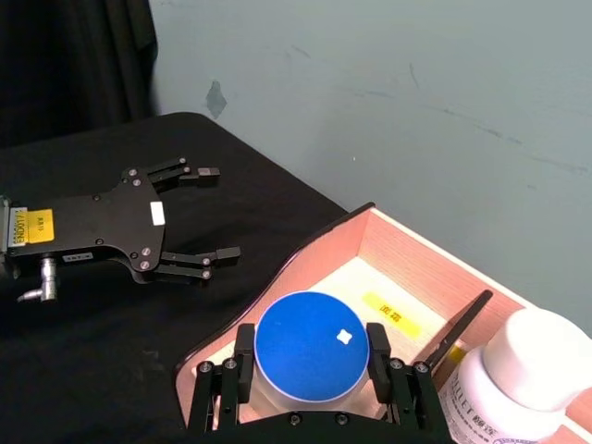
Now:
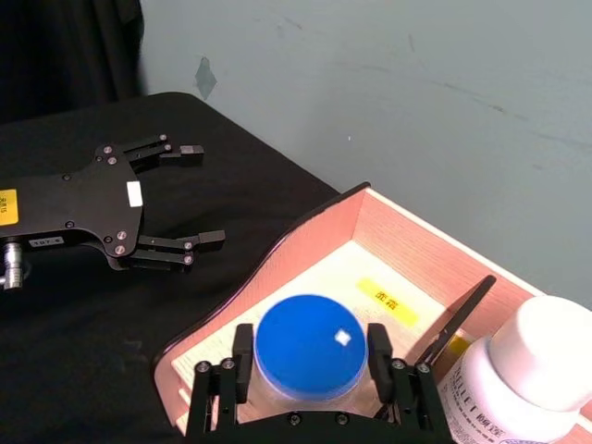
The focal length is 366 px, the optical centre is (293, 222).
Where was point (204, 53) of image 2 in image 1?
[216, 77]
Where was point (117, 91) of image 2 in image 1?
[130, 111]
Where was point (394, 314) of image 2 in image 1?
[398, 326]
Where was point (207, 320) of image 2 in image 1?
[225, 330]
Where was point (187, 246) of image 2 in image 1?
[205, 262]
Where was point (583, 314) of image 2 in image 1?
[565, 325]
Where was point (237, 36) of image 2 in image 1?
[247, 61]
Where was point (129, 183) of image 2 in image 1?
[152, 203]
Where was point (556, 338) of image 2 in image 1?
[540, 345]
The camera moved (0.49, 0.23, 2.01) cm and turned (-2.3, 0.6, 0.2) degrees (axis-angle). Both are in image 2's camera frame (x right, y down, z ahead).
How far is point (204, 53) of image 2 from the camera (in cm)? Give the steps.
In image 1: (216, 77)
Lens distortion: small
Corrected for the turn = (216, 77) rotated by (2.3, -0.6, -0.2) degrees = (210, 60)
Shift in y = 60 - 53 = 7 px, too small to triangulate
Estimated depth ≈ 62.7 cm
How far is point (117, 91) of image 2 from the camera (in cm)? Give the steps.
In image 1: (130, 111)
Lens distortion: small
Corrected for the turn = (130, 111) rotated by (2.3, -0.6, -0.2) degrees = (123, 95)
Shift in x = 123 - 117 = 6 px, too small to triangulate
Estimated depth ≈ 79.5 cm
